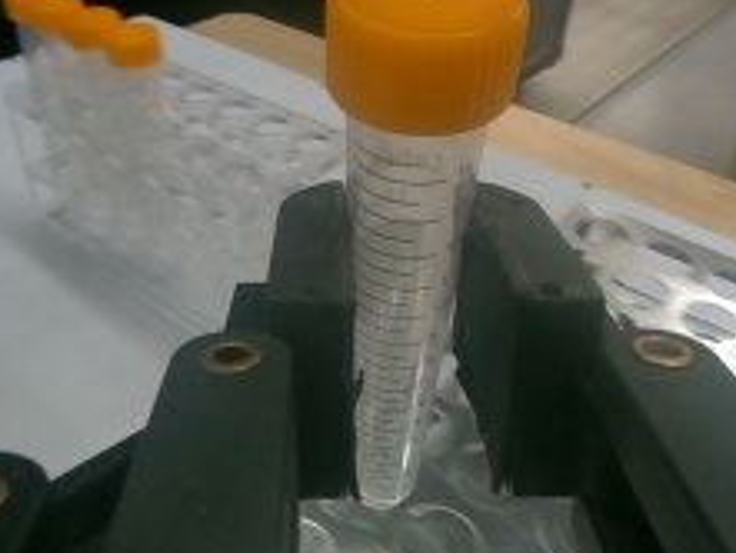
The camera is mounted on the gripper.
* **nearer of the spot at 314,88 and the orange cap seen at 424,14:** orange cap seen at 424,14
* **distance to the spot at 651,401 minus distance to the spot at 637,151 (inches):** -17.0
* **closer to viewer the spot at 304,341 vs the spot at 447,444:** spot at 304,341
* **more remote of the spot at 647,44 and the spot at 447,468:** spot at 647,44
